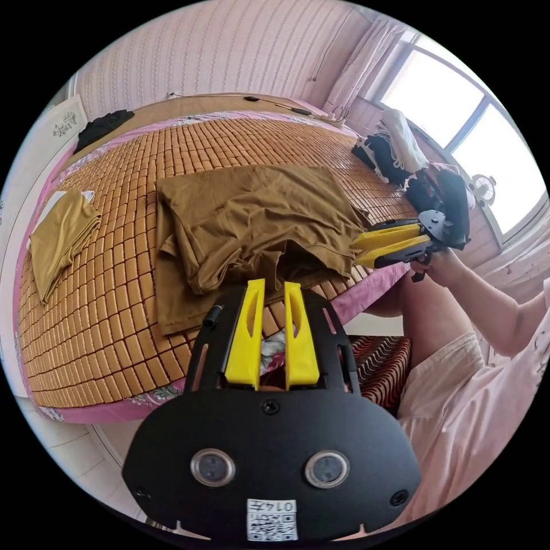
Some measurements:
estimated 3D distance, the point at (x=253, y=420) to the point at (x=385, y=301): 59.6 cm
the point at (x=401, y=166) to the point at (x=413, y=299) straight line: 57.5 cm
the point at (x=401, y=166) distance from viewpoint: 45.5 cm
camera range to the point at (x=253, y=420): 4.1 cm
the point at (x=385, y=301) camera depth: 49.3 cm
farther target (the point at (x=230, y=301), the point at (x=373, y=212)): the point at (x=373, y=212)
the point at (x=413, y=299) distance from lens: 34.0 cm
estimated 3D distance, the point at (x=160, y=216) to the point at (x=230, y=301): 25.5 cm
